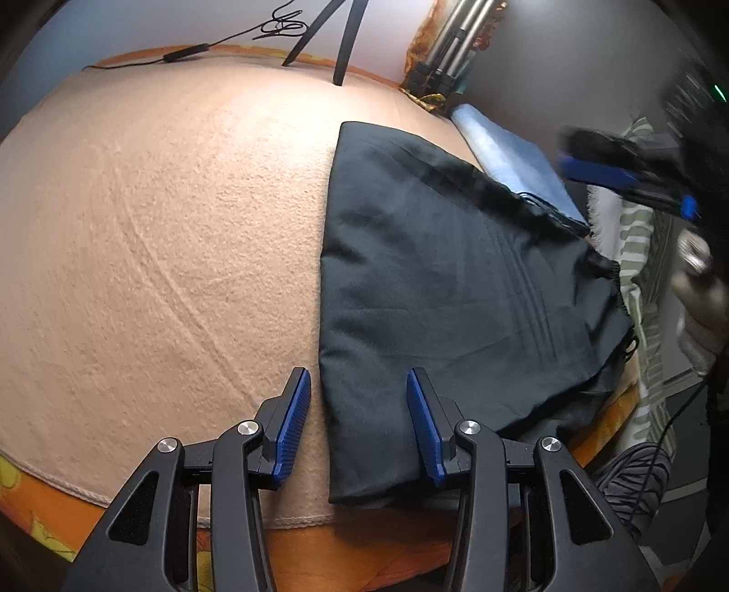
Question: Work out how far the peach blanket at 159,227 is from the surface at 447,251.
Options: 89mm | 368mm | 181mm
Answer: 181mm

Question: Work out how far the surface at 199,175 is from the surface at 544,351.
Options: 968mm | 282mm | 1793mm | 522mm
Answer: 282mm

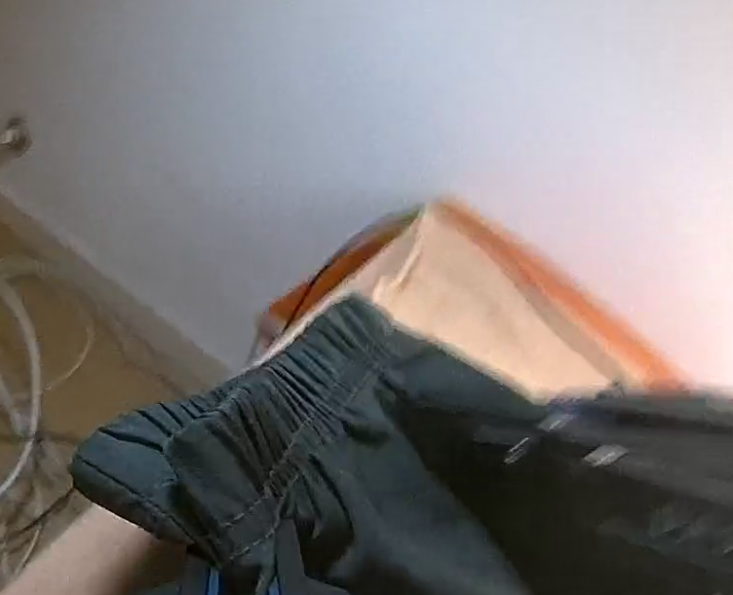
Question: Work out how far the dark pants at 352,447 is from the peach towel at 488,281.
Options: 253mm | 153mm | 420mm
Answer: 253mm

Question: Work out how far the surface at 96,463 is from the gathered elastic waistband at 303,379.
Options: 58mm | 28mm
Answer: 58mm

